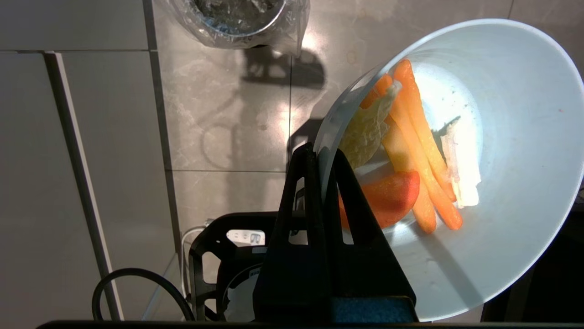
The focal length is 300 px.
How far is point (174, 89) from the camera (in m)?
0.844
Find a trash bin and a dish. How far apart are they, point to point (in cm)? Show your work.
Trash bin: pixel (237, 18), depth: about 57.8 cm
Dish: pixel (511, 183), depth: about 19.3 cm
Offset in the image plane: about 39.3 cm
Depth offset = 57.8 - 19.3 = 38.5 cm
Total distance = sqrt(offset in the image plane^2 + depth offset^2) = sqrt(39.3^2 + 38.5^2) = 55.0 cm
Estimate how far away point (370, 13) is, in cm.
79.1
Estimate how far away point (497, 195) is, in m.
0.199
